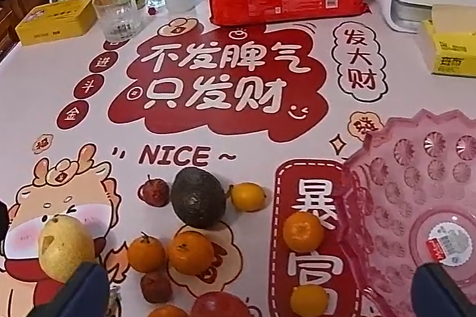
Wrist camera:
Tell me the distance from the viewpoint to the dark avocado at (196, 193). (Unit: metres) 0.370m
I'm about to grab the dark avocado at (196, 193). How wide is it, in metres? 0.061m
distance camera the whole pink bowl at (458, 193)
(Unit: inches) 15.4in
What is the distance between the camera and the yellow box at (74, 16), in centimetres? 66.1cm
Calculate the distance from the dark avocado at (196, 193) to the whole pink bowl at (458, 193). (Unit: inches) 11.6in
